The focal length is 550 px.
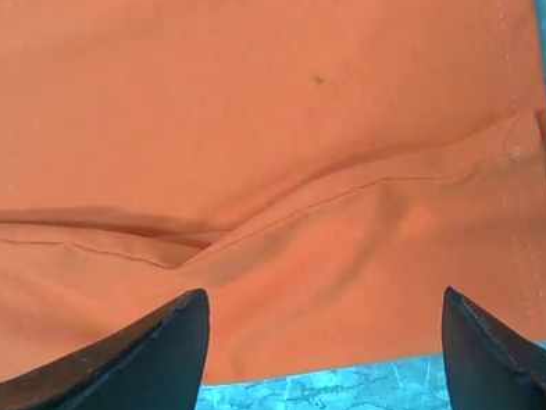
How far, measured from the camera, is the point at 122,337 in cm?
11.2

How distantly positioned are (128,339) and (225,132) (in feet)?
0.51

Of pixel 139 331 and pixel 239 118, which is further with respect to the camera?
pixel 239 118

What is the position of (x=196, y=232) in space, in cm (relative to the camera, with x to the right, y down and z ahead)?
(-3.5, 1.3, 26.3)

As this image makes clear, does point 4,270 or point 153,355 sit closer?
point 153,355

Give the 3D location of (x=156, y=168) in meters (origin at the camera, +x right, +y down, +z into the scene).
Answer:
(-0.054, -0.016, 0.265)

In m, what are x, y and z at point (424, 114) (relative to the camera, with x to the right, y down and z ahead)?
(0.063, -0.038, 0.224)

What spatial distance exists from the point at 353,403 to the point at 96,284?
0.14m

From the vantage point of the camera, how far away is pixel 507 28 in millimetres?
209

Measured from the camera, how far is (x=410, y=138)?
0.746 feet

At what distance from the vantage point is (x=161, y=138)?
26.2cm

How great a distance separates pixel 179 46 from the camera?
25.2cm

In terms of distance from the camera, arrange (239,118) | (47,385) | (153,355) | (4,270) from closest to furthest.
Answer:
(47,385), (153,355), (239,118), (4,270)

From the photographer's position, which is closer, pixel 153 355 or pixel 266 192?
pixel 153 355

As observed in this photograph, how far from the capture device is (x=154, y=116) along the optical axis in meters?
0.26

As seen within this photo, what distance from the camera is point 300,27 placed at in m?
0.23

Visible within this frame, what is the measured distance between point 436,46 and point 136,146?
5.62 inches

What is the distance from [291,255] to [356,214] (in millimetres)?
36

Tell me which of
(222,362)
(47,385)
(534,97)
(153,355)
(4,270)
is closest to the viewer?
(47,385)

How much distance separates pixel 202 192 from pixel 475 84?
130 mm

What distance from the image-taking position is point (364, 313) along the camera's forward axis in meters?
0.24

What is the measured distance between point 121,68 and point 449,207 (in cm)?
16.0

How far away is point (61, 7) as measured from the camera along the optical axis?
0.27 metres
